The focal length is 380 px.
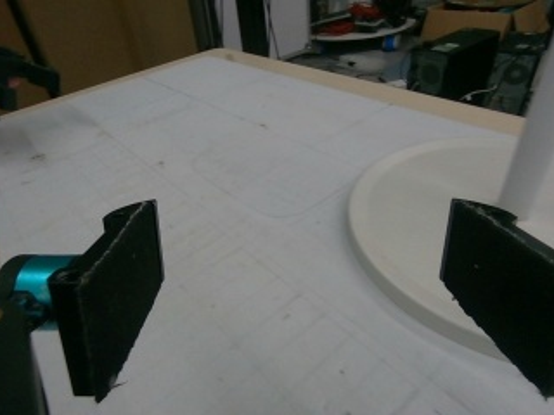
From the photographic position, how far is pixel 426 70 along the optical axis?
5.205ft

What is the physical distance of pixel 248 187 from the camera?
1.048ft

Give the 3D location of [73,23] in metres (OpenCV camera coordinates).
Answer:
(-0.887, -0.803, 1.591)

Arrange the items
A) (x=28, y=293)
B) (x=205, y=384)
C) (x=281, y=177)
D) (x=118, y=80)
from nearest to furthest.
1. (x=28, y=293)
2. (x=205, y=384)
3. (x=281, y=177)
4. (x=118, y=80)

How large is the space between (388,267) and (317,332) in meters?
0.056

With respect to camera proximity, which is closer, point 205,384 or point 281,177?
point 205,384

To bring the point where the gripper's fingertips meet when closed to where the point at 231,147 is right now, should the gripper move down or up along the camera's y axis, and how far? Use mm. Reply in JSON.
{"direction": "up", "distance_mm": 67}

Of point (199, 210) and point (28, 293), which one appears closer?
point (28, 293)

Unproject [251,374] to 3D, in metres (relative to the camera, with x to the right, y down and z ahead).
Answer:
(-0.013, 0.083, 0.185)

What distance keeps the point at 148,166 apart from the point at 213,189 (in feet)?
0.291

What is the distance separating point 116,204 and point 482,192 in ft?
0.931

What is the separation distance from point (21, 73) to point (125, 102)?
0.421 feet

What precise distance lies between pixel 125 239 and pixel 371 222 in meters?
0.195

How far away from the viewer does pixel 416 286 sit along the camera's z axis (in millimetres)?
205

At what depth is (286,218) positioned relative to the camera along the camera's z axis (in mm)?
282

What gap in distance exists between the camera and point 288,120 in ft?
1.378

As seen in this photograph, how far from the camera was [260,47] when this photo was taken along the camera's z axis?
1.426m

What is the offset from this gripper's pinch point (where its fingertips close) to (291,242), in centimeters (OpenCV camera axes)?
(0.5, 1.8, 14.6)

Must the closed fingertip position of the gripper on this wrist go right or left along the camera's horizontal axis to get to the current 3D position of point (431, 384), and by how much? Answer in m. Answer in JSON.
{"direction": "right", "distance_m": 0.066}

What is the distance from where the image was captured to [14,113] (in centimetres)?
53.3

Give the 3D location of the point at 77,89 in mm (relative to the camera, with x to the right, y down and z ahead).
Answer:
(-929, -551, 1701)

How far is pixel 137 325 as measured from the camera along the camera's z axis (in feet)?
0.274

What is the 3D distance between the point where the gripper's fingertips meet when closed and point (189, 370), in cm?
11.9

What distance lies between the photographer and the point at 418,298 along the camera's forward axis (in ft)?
0.655

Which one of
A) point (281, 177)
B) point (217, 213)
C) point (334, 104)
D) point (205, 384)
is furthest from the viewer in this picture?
point (334, 104)

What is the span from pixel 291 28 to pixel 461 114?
242.3 cm
